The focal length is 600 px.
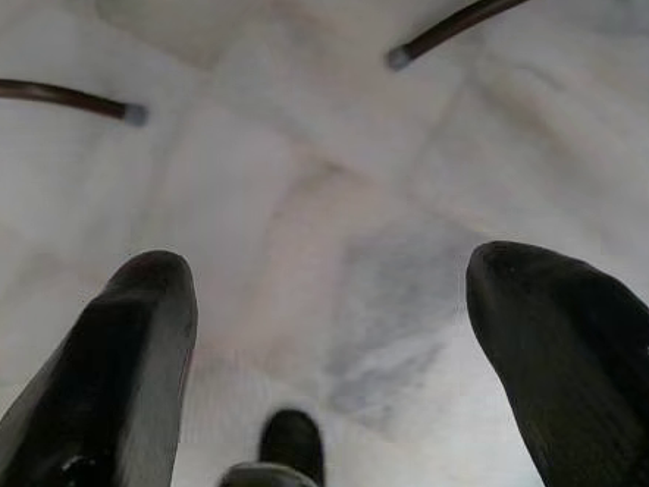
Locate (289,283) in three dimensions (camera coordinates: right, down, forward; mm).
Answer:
(-39, 45, 653)

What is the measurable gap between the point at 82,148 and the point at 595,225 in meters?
0.593

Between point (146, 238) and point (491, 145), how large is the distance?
40.5cm

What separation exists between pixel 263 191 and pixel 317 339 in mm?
177

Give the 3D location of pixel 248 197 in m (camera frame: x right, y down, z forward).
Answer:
(-0.087, -0.052, 0.673)

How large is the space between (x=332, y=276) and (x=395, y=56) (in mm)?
266

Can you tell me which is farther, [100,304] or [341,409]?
[341,409]

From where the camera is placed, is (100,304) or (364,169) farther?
(364,169)

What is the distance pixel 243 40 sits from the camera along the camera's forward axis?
0.731 metres

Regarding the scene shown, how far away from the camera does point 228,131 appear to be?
69.2cm

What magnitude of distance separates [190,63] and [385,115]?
0.253m

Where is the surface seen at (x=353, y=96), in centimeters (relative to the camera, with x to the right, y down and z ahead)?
(3.2, -17.2, 69.4)

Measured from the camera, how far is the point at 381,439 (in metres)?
0.625

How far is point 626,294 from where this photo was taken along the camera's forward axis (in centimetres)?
7.6

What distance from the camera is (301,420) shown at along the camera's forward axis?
2.056ft

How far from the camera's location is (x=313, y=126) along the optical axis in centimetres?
68.8

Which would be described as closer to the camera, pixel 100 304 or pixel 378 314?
pixel 100 304

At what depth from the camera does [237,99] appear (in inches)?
27.67

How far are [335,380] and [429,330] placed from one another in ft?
0.370

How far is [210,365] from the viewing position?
638 mm

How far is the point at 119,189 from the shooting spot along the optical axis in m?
0.682
